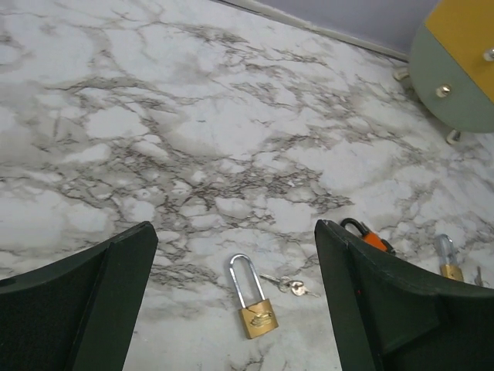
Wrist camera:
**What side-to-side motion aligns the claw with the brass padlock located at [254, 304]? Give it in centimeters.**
Just about 1.1 cm to the right.

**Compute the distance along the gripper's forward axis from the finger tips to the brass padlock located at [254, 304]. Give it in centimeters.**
Around 1.3 cm to go.

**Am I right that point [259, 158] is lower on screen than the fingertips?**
No.

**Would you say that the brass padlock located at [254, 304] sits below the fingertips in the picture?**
Yes.

